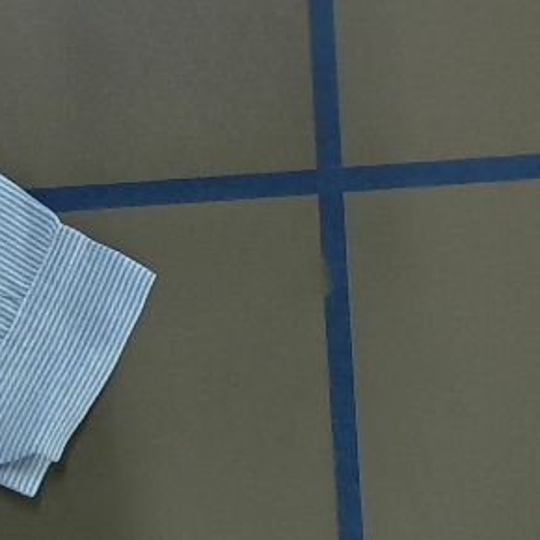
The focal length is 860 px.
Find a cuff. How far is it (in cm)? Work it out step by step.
Pixel: (49, 371)
Edge pixels: (3, 342), (100, 391)
Apparent span = √((100 - 3)² + (391 - 342)²) = 109 px
Real span ≈ 4.3 cm
Distance from the camera = focal length · real span / apparent span = 860 · 4.3 / 109 = 33.9 cm
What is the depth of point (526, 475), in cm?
34.0
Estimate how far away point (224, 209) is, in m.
0.344
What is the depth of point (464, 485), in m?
0.340
